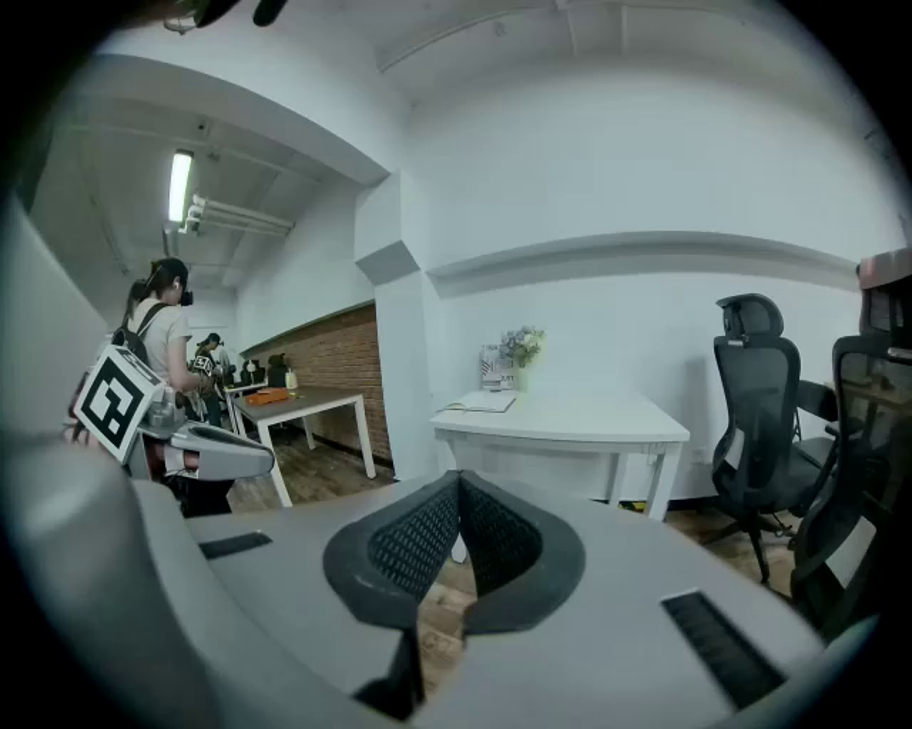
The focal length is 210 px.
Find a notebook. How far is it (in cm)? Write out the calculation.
Location: (479, 400)
Edge pixels: (453, 402), (512, 402)
Size in pixels = 512 − 453 = 59 px
Physical size ≈ 25.3 cm
Depth = focal length × physical size ÷ size in pixels = 210 × 25.3 ÷ 59 = 90.1 cm
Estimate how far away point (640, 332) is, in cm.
87.7
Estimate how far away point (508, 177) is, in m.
0.926
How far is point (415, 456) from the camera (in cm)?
134.0
